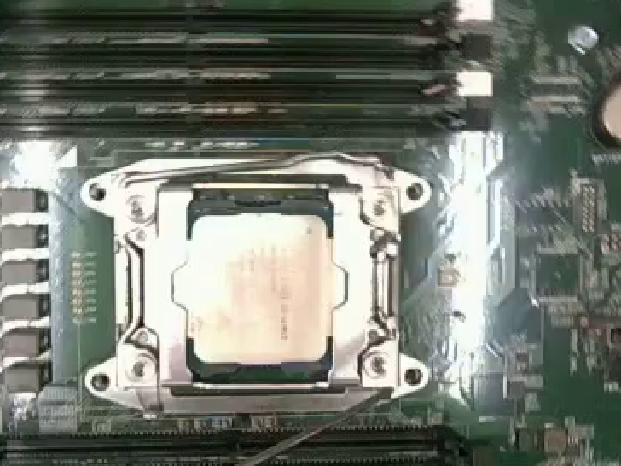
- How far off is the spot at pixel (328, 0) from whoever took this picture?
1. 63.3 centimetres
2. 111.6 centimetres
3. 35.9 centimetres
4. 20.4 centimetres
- 4
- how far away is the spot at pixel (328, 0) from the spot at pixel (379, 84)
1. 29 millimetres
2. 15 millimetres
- 1
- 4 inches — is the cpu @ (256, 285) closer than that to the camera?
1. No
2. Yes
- 1
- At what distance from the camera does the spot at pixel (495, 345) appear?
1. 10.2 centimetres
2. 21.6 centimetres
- 2
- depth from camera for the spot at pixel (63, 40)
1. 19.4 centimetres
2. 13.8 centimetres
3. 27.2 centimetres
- 1
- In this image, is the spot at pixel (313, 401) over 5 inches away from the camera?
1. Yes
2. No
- 1
